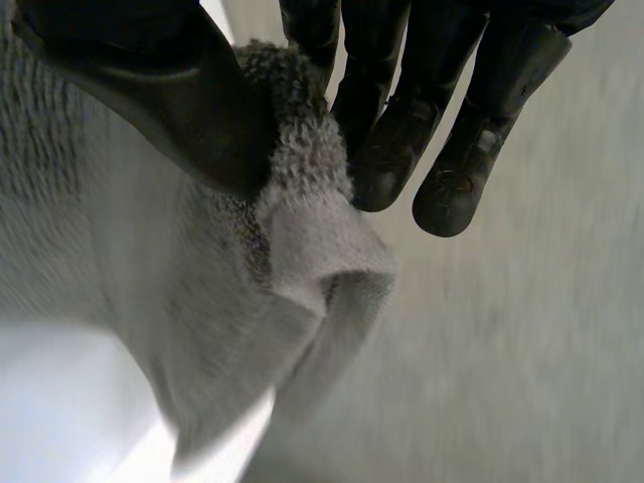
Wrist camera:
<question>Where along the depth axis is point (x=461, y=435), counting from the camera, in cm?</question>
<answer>Around 70.5 cm.</answer>
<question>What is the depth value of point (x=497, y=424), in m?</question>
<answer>Around 0.675 m.</answer>
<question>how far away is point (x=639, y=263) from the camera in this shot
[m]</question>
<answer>Around 0.531 m.</answer>
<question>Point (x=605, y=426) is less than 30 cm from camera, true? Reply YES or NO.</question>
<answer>NO.</answer>
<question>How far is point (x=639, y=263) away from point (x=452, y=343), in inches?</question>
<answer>Around 11.1 in.</answer>
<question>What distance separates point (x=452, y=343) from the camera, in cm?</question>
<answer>Around 64.7 cm.</answer>
